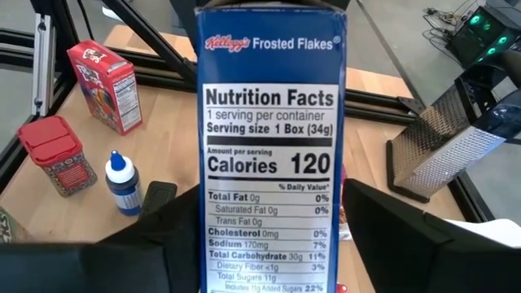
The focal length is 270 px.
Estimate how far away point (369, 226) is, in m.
0.086
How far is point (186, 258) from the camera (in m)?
0.070
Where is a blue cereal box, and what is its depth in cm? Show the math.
Position in the image: (272, 45)
Edges: (199, 146), (342, 146)
Size in pixels = 342 - 199 = 143 px
True size ≈ 3.8 cm
Distance from the camera = focal length * true size / size in pixels = 270 * 3.8 / 143 = 7.2 cm
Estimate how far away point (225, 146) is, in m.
0.070
